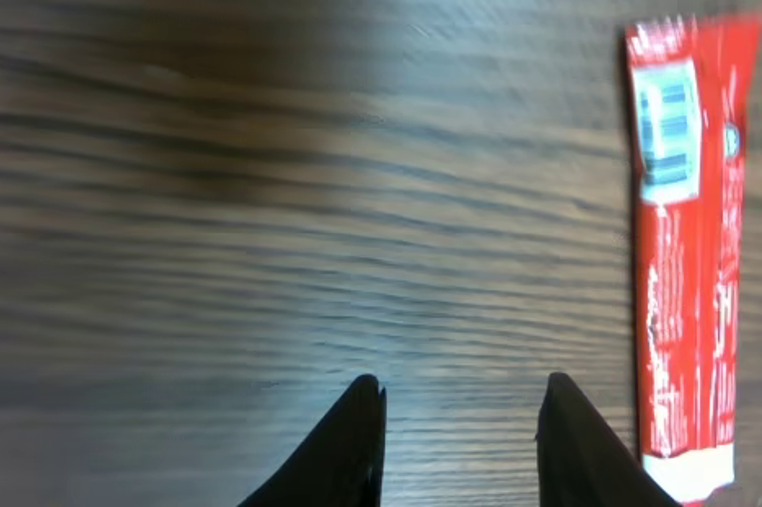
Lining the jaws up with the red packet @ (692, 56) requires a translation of 5.7 cm right and 5.1 cm up.
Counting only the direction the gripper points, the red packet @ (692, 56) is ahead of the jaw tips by 5.9 cm.
